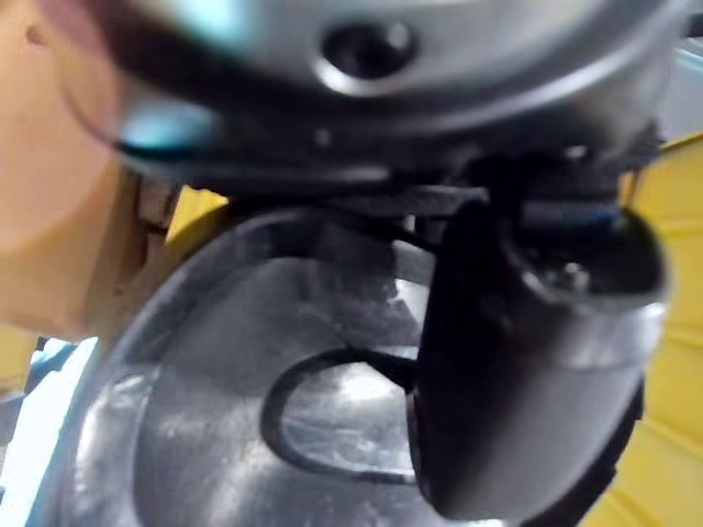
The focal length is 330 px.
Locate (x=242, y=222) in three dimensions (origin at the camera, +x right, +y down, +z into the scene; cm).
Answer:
(-2.6, -1.2, 6.8)

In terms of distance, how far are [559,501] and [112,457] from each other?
0.097m

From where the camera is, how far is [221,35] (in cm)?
4.0

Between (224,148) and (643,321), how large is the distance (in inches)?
2.51

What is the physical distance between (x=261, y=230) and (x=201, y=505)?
70mm

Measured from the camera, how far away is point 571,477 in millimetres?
57

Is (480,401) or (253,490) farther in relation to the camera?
(253,490)

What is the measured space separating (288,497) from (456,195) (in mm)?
92

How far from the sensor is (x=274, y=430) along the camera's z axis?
9.0 centimetres

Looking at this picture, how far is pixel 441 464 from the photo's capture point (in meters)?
0.064

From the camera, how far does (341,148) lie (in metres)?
0.049

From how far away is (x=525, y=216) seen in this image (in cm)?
4.9

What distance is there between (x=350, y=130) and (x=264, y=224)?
1.24 inches

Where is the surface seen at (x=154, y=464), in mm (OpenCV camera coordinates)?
(-47, 41, 73)

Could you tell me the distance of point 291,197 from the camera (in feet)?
0.229

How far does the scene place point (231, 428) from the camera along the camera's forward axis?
85 mm

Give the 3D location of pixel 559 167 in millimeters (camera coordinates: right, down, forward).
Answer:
(30, -17, 50)

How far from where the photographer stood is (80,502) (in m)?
0.061

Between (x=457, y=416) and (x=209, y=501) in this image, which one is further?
(x=209, y=501)

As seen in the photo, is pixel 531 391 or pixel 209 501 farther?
pixel 209 501
